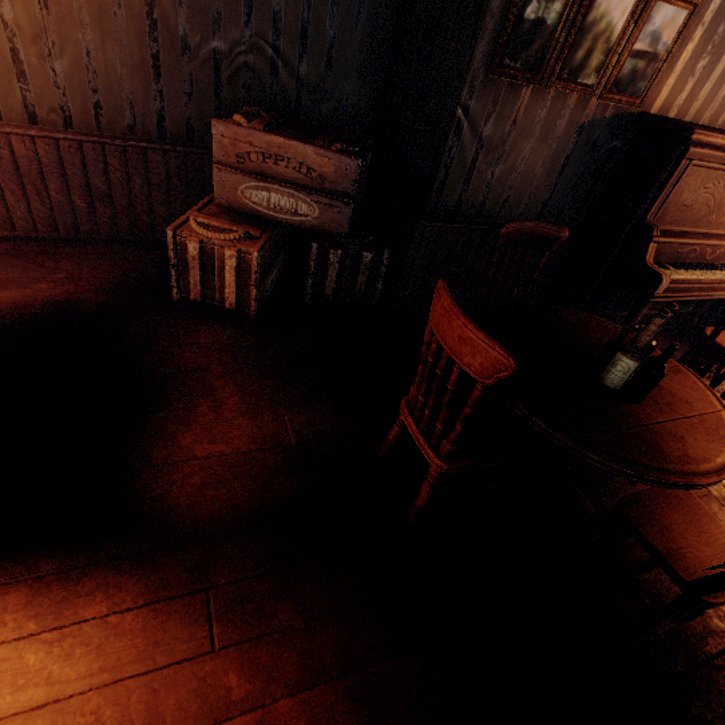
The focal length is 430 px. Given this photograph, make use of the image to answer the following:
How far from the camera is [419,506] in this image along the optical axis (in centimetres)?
220

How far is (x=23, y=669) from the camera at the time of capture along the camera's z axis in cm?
151

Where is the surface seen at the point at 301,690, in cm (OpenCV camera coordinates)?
(-24, 130, 163)

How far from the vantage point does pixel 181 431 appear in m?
2.48

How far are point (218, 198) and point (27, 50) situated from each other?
5.03 ft

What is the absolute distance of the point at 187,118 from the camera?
3.64 metres

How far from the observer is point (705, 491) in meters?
2.99

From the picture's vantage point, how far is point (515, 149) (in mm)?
3441

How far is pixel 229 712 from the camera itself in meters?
1.53

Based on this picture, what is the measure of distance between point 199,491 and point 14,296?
2.22 m

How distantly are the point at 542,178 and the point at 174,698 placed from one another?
4181 mm

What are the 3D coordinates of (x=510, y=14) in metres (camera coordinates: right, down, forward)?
(0.91, -2.15, 2.77)

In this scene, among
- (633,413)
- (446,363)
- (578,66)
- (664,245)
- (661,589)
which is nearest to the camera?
(446,363)

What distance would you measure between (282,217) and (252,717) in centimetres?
308

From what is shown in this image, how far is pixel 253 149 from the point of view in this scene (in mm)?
3129

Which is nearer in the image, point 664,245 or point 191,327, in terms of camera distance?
point 191,327

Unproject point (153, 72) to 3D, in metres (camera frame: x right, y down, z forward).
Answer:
(-1.61, -2.20, 3.38)

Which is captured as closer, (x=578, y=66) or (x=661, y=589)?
(x=661, y=589)

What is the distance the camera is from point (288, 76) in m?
3.71

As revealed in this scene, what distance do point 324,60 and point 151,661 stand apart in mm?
4290

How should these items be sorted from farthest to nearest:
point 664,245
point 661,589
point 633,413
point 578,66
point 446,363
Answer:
point 664,245 → point 578,66 → point 661,589 → point 633,413 → point 446,363

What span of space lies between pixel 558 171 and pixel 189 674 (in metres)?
4.23

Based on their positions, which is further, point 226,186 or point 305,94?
point 305,94
